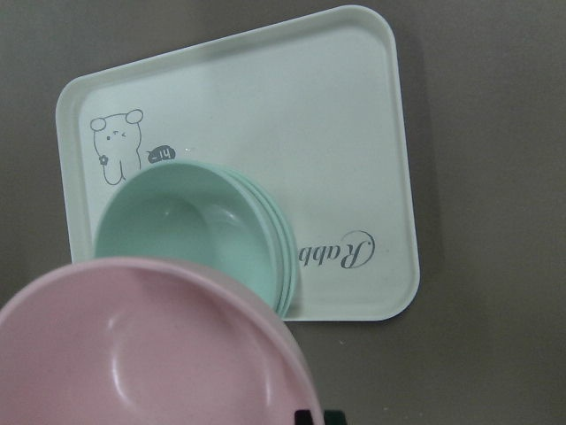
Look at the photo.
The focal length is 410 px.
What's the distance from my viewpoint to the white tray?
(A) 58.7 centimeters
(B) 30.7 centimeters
B
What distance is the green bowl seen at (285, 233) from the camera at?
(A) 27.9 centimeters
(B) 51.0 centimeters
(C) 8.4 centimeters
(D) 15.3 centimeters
A
